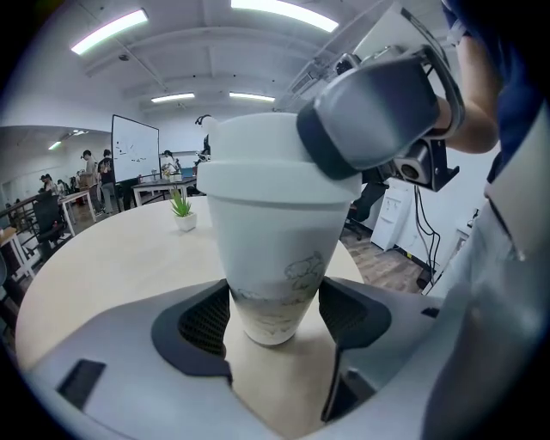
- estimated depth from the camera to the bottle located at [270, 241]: 3.5 cm
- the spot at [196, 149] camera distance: 375.5 cm
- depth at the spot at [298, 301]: 5.1 cm
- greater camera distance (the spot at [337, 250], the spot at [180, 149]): The spot at [180, 149]
